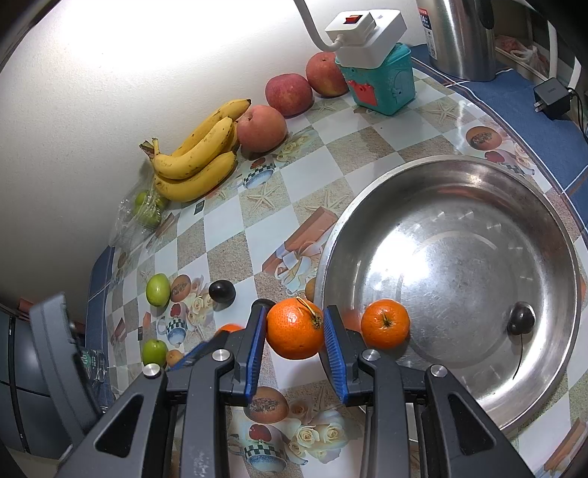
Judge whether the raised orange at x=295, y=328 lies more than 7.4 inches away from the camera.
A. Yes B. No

B. No

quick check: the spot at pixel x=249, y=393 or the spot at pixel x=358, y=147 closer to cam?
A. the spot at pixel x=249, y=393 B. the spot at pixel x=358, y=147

A. the spot at pixel x=249, y=393

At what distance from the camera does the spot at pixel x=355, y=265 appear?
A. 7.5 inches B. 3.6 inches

A. 7.5 inches

